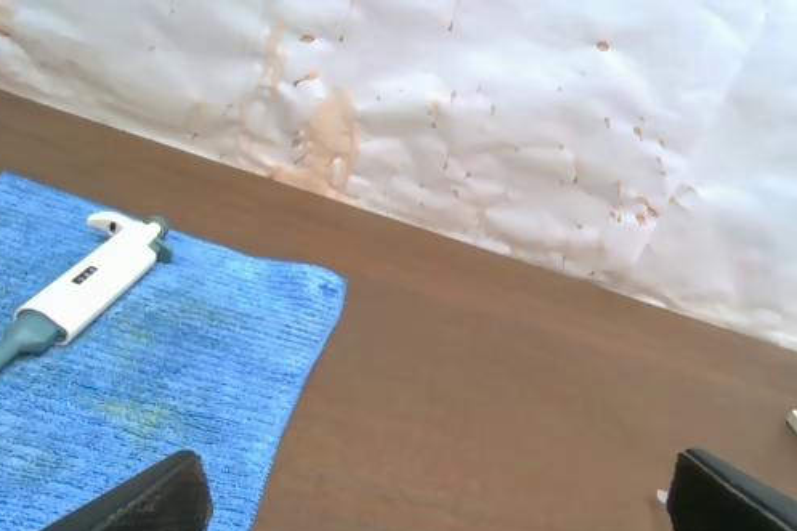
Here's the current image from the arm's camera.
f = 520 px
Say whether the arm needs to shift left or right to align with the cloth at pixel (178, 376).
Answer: Left
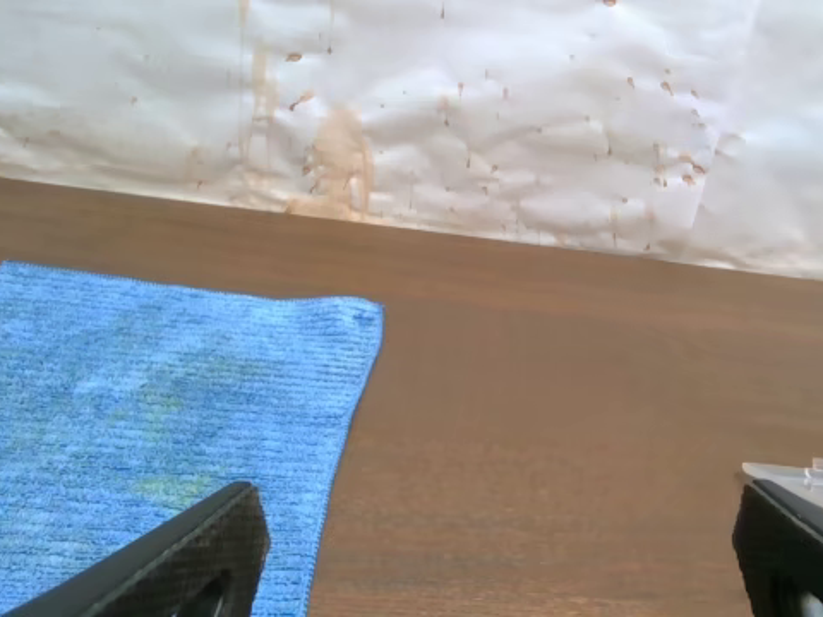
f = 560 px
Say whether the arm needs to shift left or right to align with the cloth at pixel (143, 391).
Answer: Left
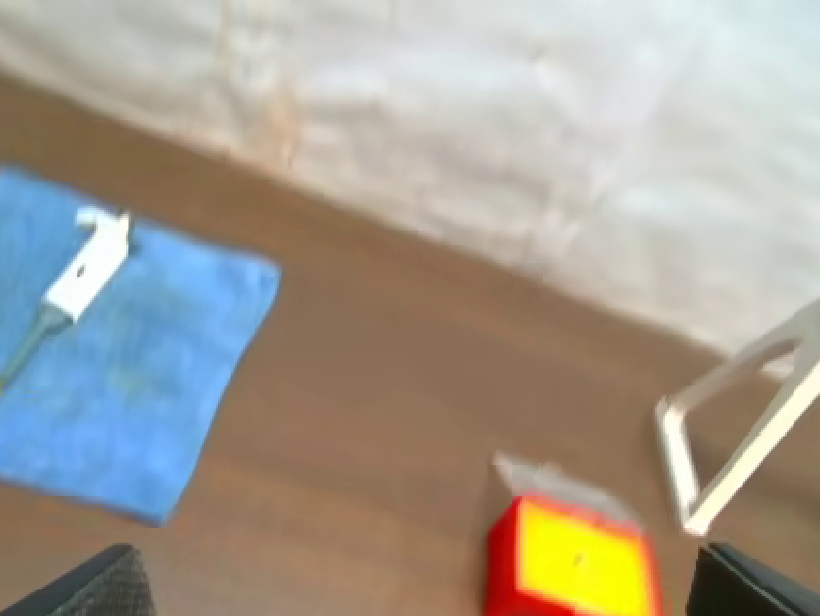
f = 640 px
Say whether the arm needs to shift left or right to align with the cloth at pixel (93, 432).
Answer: Left
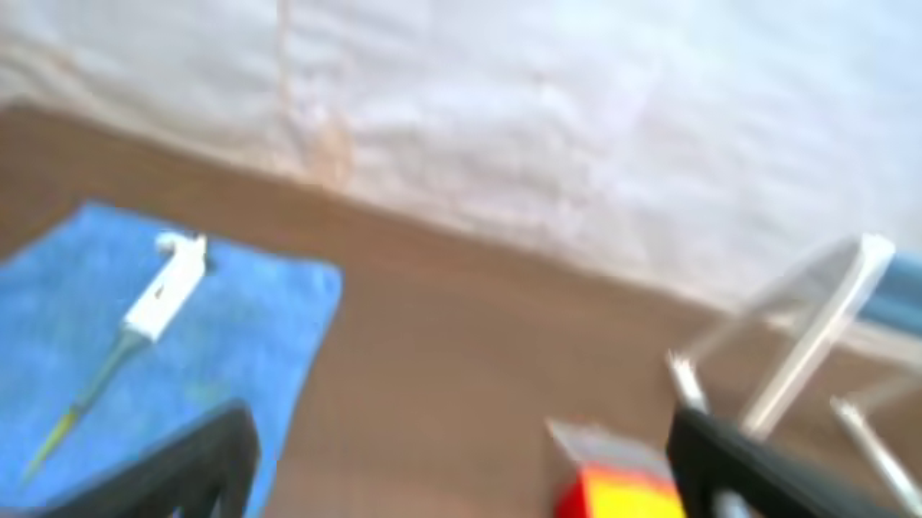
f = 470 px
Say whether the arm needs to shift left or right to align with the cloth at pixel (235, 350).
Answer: Left
